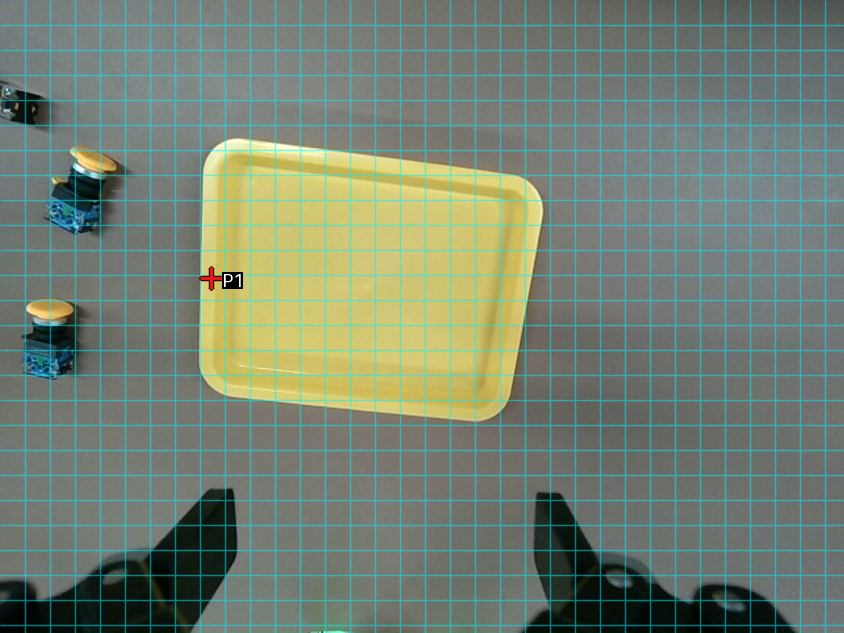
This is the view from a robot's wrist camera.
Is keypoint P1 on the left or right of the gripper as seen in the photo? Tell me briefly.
Left, that's it.

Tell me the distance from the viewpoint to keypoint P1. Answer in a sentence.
The camera is 51.7 cm from keypoint P1.

